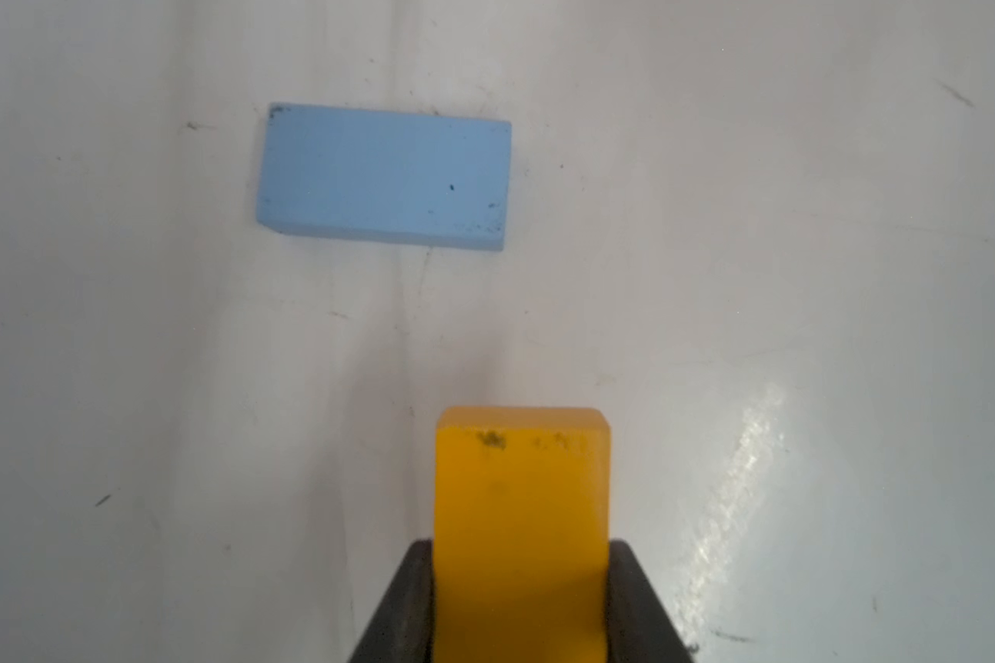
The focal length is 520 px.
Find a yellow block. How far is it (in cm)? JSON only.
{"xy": [519, 461], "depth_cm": 7.9}
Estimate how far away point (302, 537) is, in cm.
13.0
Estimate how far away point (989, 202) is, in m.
0.14
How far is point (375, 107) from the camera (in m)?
0.14
